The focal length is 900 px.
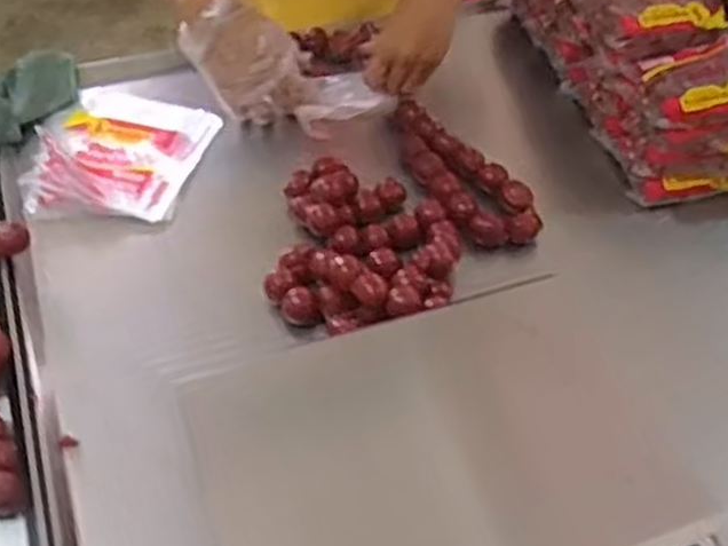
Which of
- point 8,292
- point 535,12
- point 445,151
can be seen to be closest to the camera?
point 8,292

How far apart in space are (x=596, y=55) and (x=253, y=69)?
43.3cm

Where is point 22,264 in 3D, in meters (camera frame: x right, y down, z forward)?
(-0.338, -0.008, 0.919)

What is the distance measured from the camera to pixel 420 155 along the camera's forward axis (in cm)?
100.6

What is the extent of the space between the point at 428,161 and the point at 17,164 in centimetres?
44.1

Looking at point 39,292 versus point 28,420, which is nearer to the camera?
point 28,420

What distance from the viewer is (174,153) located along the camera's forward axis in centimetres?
103.6

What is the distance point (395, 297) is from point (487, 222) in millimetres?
178

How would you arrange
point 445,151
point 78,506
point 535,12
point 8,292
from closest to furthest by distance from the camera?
point 78,506, point 8,292, point 445,151, point 535,12

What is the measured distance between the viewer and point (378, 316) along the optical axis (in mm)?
860

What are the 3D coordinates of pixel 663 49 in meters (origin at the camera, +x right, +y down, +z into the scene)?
(0.344, -0.257, 1.021)

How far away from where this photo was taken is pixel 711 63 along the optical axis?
3.212ft

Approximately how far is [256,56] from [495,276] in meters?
0.359

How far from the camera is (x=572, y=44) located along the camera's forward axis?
1.144m

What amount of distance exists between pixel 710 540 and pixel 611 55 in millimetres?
642

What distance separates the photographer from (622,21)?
105.9 centimetres

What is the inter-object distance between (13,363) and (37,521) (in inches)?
6.71

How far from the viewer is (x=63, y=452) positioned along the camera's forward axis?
800mm

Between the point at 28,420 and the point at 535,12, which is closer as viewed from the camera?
the point at 28,420

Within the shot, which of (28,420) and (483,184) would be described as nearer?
(28,420)

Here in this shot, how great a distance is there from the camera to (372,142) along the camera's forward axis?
1.018 m

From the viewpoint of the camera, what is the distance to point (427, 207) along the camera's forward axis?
975 mm

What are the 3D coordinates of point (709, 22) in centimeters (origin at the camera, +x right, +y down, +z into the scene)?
(37.3, -27.1, 95.6)
